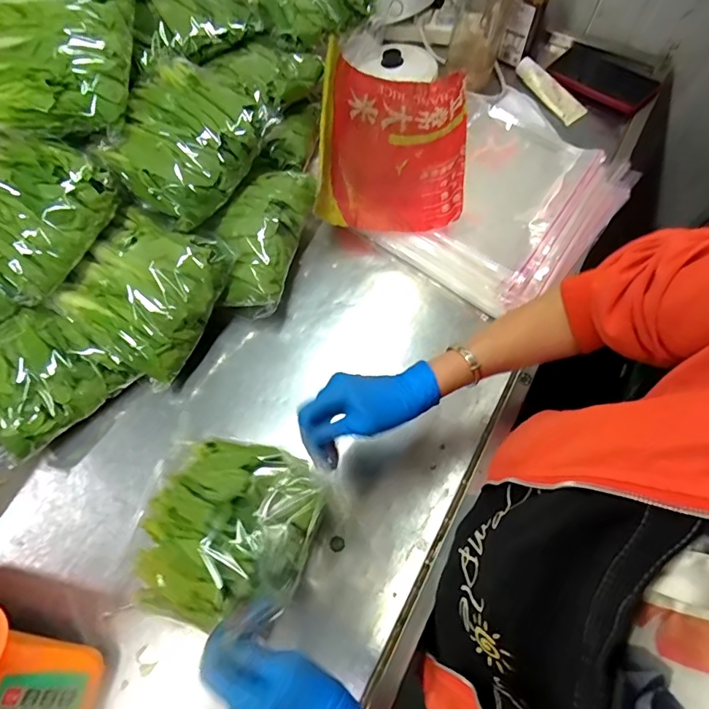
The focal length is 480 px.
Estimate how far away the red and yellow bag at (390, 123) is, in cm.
68.1
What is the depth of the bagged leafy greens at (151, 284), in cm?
59.4
